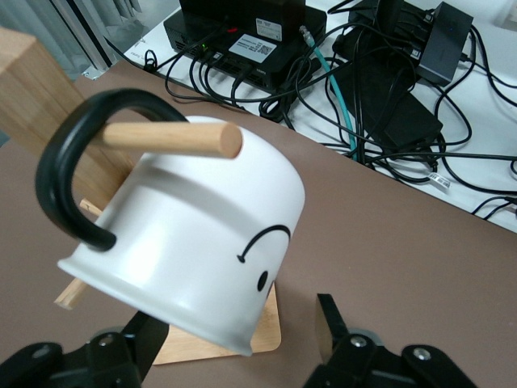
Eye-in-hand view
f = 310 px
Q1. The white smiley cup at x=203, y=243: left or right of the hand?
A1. Left

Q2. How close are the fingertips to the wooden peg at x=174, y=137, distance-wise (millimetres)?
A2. 109 millimetres

